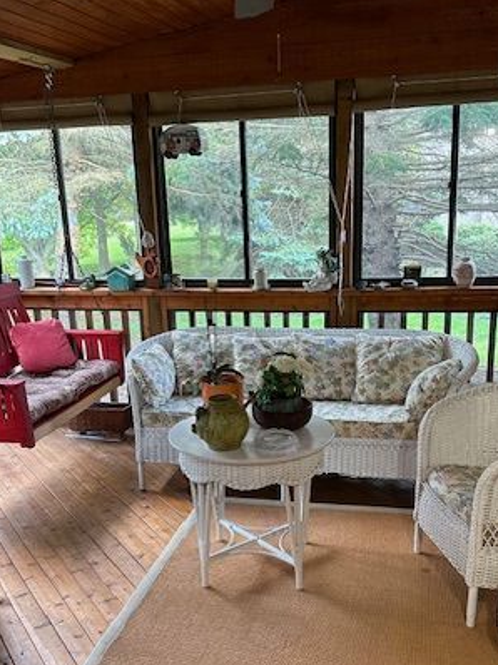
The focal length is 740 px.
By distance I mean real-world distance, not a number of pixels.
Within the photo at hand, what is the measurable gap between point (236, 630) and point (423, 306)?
8.86 ft

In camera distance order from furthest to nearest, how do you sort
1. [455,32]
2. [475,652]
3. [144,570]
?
1. [455,32]
2. [144,570]
3. [475,652]

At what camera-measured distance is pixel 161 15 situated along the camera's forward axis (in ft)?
15.2

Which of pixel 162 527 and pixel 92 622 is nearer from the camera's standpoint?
pixel 92 622

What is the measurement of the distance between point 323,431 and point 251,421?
33 cm

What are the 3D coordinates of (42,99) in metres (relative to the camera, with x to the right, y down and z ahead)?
(-1.45, -1.63, 5.33)

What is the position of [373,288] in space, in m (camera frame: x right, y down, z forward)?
(0.83, -0.29, 4.97)

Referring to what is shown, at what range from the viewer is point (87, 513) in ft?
13.2

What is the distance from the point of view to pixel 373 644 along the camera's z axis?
9.10 feet

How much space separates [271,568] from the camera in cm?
334

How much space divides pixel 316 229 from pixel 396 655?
307 cm

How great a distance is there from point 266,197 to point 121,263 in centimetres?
120

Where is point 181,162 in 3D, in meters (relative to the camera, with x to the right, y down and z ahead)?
(-0.47, -1.18, 5.28)

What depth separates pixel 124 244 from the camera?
5496 mm

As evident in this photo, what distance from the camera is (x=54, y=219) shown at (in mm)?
5570

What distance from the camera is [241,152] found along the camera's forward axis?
16.8 feet

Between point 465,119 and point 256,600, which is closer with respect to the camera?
point 256,600

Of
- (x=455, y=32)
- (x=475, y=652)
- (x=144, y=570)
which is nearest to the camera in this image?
(x=475, y=652)

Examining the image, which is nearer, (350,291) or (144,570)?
(144,570)

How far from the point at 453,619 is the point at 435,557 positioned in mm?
499

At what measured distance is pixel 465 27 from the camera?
15.0 feet

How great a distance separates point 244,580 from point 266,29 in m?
3.45

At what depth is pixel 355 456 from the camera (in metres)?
4.00
